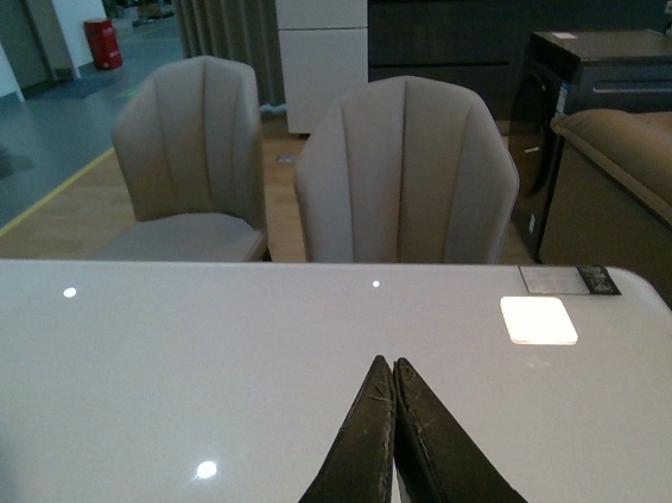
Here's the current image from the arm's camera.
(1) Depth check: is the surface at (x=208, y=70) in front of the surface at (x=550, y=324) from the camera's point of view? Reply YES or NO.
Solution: NO
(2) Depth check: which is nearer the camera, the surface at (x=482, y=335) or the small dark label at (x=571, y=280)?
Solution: the surface at (x=482, y=335)
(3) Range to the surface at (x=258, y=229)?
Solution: 59.0 in
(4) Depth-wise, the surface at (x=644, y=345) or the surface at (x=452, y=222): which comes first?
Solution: the surface at (x=644, y=345)
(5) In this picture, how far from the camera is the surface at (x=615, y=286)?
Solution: 28.3 in
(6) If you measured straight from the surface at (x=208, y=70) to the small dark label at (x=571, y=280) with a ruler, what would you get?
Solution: 42.1 in
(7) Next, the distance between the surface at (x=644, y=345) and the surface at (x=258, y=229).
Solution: 44.2 in
